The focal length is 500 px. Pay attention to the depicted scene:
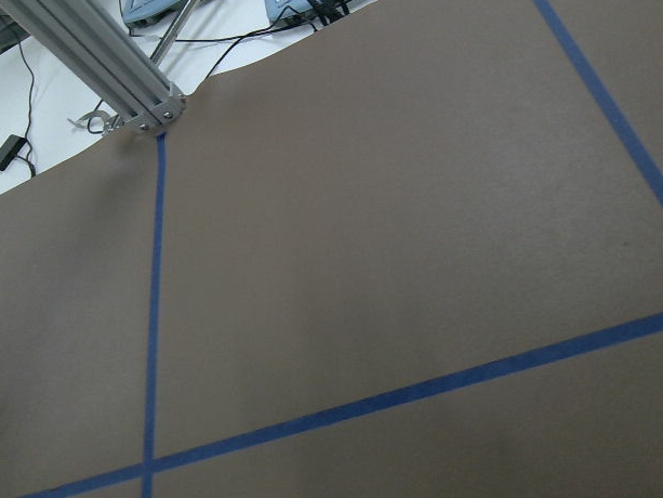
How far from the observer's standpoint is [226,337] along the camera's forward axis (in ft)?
1.288

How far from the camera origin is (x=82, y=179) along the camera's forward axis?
0.560 metres

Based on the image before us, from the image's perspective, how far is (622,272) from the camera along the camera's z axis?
30.4 cm

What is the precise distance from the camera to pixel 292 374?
0.357 metres

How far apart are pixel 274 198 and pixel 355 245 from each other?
96 mm

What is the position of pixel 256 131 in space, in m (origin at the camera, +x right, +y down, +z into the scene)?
(-0.072, -0.114, 0.483)

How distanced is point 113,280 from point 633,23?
0.486 metres

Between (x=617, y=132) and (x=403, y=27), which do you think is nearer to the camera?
(x=617, y=132)

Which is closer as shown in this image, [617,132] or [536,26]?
[617,132]

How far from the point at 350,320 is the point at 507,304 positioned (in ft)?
0.350

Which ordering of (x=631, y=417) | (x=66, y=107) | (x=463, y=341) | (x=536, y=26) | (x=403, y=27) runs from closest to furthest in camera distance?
(x=631, y=417)
(x=463, y=341)
(x=536, y=26)
(x=403, y=27)
(x=66, y=107)

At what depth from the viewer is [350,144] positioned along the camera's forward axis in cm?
43.0

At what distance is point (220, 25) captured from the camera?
27.82 inches

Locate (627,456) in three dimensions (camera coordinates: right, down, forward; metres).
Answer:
(0.156, 0.109, 0.264)

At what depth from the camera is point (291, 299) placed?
0.385 meters

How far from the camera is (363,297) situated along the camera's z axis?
362mm

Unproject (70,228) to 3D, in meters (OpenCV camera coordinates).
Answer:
(-0.278, -0.021, 0.528)

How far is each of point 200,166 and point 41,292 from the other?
207 mm

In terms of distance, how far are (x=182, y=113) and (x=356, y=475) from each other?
41.2cm

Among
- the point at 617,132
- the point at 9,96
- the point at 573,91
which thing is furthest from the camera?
the point at 9,96

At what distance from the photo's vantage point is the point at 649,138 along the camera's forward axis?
0.333 metres

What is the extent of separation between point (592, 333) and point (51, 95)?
953 mm

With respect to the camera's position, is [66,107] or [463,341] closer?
[463,341]
